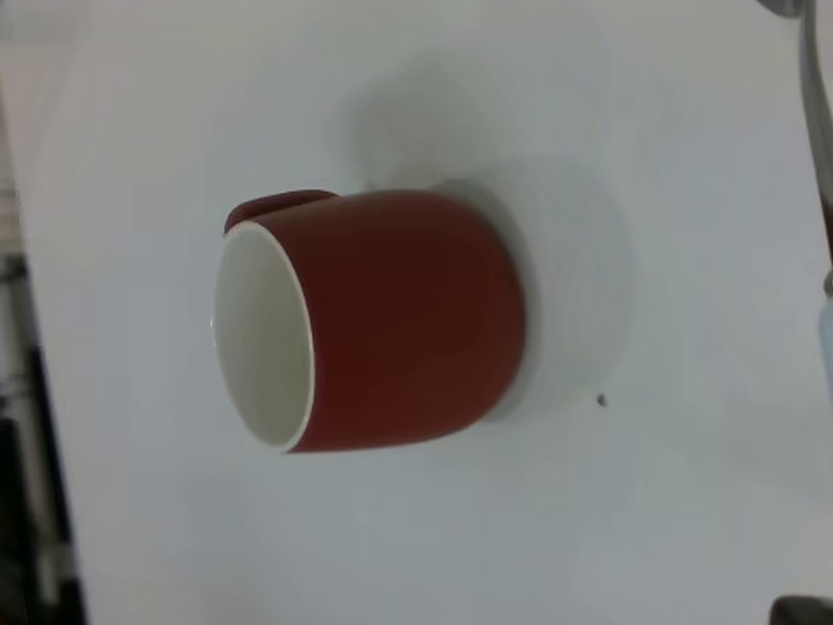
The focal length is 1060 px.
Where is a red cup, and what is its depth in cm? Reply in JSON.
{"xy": [369, 322], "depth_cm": 34.1}
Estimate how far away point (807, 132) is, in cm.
27.8
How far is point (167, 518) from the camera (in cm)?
73.3
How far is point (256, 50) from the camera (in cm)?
51.6
